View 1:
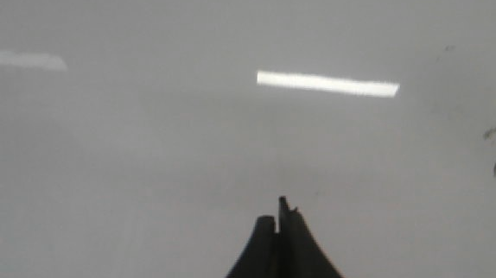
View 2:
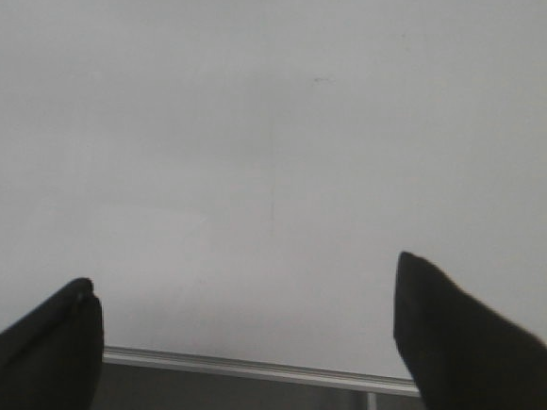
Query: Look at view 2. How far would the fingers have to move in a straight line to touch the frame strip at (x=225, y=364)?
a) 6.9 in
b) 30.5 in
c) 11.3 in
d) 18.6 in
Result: c) 11.3 in
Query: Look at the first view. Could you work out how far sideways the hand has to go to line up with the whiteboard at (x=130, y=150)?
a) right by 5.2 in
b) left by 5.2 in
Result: b) left by 5.2 in
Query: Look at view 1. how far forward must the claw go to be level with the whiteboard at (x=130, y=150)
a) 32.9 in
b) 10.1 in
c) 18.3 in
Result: b) 10.1 in
